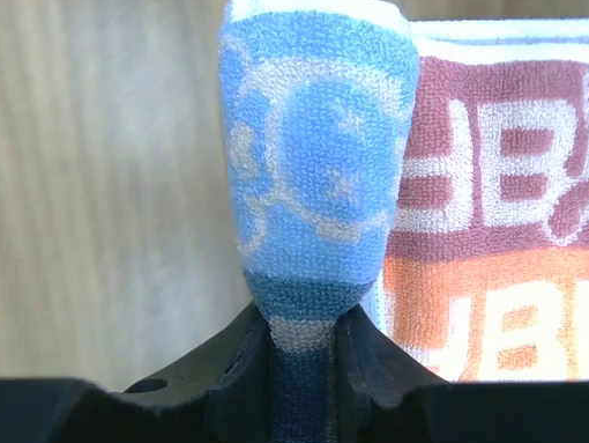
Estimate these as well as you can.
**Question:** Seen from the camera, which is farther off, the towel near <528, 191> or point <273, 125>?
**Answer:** the towel near <528, 191>

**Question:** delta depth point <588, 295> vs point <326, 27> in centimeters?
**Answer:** 5.9 cm

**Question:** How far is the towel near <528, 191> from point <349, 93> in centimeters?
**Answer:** 8.7 cm

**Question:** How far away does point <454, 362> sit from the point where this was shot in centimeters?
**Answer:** 16.1 cm

